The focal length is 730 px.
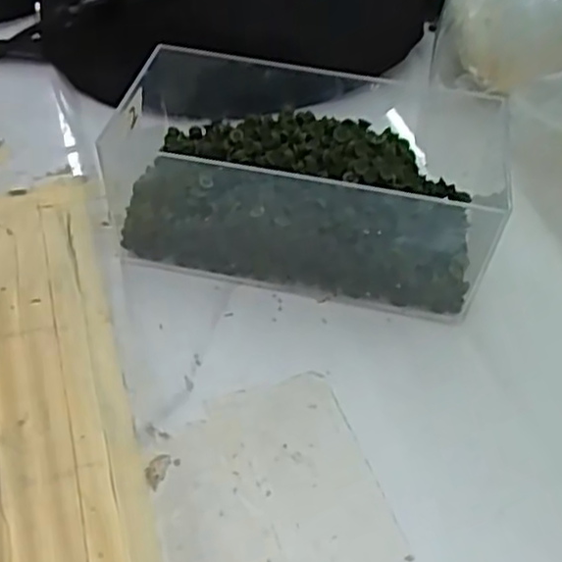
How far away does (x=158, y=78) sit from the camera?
37.5cm

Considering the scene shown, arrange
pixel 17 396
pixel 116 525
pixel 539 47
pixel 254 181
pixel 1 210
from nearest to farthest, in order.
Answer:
pixel 116 525 < pixel 17 396 < pixel 254 181 < pixel 1 210 < pixel 539 47

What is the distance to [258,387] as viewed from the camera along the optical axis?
0.317m

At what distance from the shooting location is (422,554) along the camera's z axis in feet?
0.890

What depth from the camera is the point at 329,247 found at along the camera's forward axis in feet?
1.083

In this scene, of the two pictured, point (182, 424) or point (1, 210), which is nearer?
point (182, 424)

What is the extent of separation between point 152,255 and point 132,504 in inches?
5.09

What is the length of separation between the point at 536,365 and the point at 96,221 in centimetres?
23.0

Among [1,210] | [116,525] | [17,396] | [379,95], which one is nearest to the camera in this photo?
[116,525]

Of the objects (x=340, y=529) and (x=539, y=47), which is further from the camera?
(x=539, y=47)

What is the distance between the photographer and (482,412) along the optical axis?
0.314m

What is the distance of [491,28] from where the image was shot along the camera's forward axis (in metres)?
0.448

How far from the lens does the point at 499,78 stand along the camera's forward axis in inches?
17.45

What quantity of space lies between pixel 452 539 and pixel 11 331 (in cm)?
20.3

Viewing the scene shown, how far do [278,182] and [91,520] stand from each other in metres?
0.167

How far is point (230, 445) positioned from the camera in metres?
0.296

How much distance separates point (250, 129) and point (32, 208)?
124 millimetres

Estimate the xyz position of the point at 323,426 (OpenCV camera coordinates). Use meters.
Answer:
(0.018, 0.061, 0.305)

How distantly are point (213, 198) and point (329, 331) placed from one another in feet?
0.272

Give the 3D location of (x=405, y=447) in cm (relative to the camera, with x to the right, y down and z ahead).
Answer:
(5.2, 6.9, 30.1)

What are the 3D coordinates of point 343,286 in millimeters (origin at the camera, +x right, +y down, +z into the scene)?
(30, 3, 351)

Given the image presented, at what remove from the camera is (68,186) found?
39.6 centimetres

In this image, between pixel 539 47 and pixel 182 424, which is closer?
pixel 182 424
